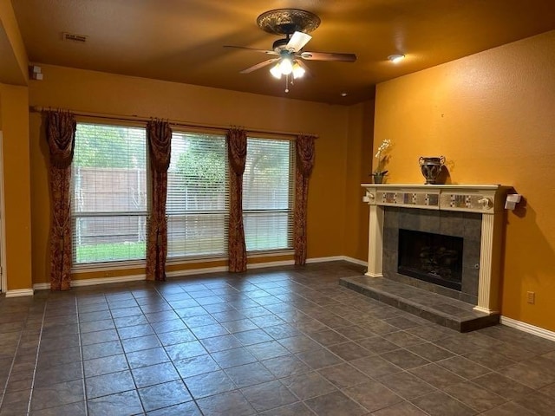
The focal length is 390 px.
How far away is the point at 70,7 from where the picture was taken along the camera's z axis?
322 cm

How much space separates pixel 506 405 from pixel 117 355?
2.83 meters

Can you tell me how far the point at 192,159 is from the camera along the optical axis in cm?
579

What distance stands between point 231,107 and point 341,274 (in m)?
3.12

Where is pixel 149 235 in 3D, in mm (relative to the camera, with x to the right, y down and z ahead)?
(-1833, 391, 5531)

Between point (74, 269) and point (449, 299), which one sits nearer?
point (449, 299)

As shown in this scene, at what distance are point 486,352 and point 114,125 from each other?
16.6ft

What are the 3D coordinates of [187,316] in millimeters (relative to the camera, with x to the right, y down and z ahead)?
(-937, 1137, 4031)

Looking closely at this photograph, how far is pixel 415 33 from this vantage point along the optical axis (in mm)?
3631

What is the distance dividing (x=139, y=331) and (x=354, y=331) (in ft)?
6.67

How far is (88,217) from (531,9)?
17.4 ft

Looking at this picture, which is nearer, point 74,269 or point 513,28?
point 513,28

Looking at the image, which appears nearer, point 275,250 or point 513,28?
point 513,28

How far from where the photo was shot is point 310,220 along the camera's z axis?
6.85 metres

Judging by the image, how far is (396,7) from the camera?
3.10 meters

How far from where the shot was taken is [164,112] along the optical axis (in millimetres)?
5555

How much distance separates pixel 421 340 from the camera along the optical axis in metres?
3.51

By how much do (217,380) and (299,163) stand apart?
14.4ft

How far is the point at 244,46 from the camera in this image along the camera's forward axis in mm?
4074

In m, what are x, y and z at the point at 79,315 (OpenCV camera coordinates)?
(-2.07, 1.12, 4.04)

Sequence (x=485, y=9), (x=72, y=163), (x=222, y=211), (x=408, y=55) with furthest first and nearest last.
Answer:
(x=222, y=211) → (x=72, y=163) → (x=408, y=55) → (x=485, y=9)

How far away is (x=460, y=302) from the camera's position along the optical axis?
4219mm

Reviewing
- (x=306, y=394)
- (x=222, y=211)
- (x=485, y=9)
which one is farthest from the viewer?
(x=222, y=211)
